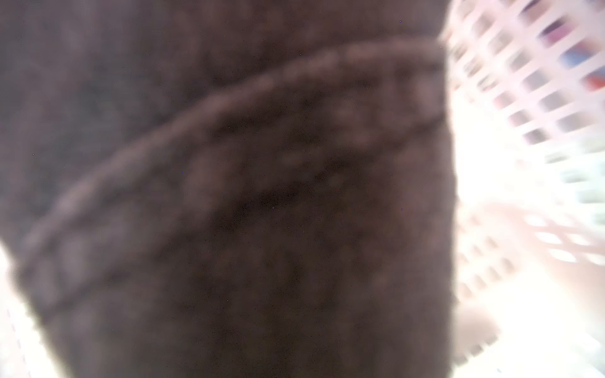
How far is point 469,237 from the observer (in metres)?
0.143

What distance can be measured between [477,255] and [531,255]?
2.8cm

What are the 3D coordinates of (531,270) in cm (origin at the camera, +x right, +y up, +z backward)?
(15.0, -4.9, -13.5)

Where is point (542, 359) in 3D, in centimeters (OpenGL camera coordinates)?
(15.5, -10.0, -13.4)

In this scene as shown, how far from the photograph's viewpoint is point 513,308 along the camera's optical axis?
0.454 ft

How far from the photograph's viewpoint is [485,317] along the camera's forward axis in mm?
142

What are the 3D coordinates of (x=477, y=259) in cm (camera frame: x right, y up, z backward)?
(12.2, -4.5, -14.3)

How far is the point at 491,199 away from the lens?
137mm

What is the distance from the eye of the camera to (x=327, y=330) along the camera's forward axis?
5.5cm

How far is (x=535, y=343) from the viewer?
0.445 ft

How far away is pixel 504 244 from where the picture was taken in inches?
5.43

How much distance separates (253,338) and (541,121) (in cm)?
12.9

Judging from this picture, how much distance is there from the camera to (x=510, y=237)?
0.136 metres

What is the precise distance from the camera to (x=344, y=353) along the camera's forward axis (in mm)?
54
